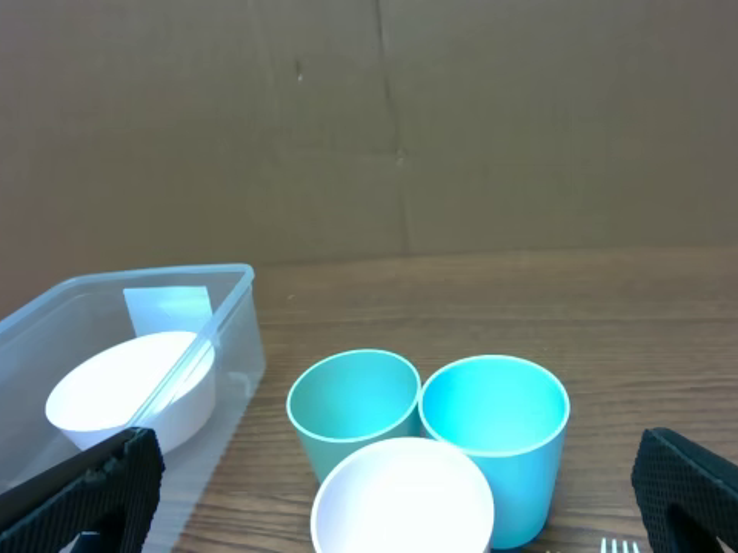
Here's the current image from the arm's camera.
Q1. What's nearer the fingertips, the white cup at x=403, y=500 or the teal cup at x=495, y=400?
[a] the teal cup
[b] the white cup
A1. b

